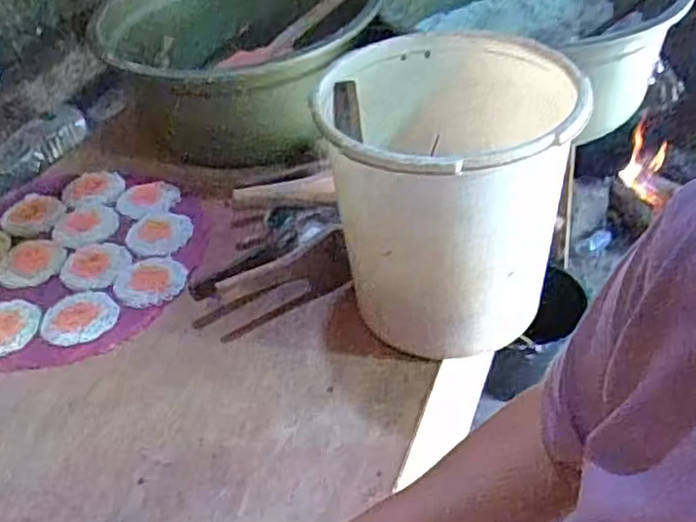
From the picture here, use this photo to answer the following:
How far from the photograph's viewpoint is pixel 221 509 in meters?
0.62

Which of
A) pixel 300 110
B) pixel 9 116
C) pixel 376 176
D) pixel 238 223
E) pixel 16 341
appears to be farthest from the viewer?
pixel 9 116

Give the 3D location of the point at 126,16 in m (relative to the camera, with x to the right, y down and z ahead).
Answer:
(-0.357, -0.395, 1.179)

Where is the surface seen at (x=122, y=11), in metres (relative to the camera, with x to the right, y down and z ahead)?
(-0.360, -0.400, 1.171)

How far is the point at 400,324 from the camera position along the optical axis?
2.306 ft

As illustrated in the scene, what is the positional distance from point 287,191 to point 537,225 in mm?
347

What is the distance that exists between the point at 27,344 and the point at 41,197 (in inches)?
10.54

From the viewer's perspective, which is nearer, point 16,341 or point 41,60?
point 16,341

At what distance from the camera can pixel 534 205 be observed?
60.6 cm

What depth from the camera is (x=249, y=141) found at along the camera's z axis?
1.03 meters

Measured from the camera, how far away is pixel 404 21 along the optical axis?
1098 millimetres

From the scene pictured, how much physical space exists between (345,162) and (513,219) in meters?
0.15

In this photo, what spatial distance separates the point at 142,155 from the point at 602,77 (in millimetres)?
636

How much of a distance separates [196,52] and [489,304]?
0.83 m

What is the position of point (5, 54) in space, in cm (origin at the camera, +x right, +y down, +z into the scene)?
(-54.8, -33.0, 117.0)

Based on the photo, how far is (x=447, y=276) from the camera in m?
0.64

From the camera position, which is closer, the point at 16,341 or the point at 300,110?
the point at 16,341

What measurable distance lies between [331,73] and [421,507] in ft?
1.33

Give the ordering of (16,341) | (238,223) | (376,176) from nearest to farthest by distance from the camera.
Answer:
(376,176), (16,341), (238,223)

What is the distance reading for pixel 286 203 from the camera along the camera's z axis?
2.848 feet

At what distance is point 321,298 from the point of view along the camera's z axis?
0.81m

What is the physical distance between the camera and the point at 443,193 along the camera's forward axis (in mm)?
568

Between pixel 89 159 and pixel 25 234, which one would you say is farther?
pixel 89 159
